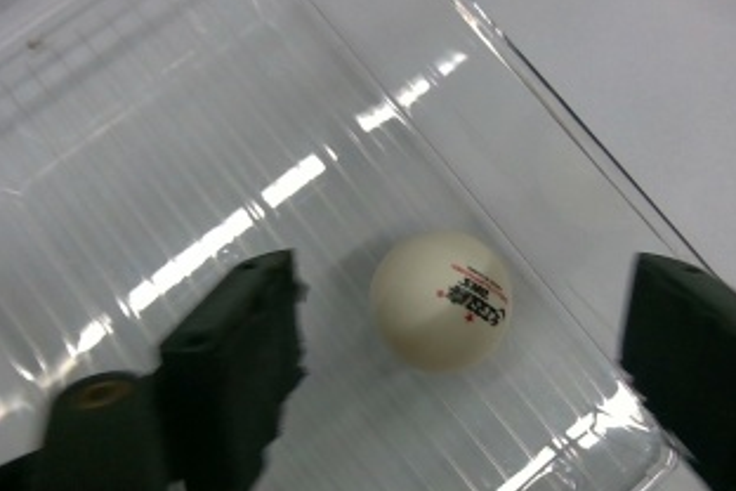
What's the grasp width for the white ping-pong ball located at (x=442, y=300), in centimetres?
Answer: 3.7 centimetres
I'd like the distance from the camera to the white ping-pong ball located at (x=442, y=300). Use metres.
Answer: 0.126 metres
